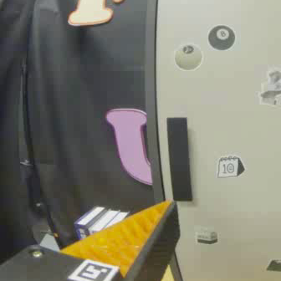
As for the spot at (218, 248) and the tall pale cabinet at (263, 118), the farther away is the spot at (218, 248).
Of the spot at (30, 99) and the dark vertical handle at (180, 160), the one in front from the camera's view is the dark vertical handle at (180, 160).
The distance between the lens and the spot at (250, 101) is 367 mm.
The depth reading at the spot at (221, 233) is 431 mm.
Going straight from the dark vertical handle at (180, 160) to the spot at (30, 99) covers 795 mm.
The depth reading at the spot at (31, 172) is 1035 mm.
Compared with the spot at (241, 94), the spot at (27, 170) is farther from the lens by 662 mm.
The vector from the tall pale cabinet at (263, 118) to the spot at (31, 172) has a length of 937 mm.
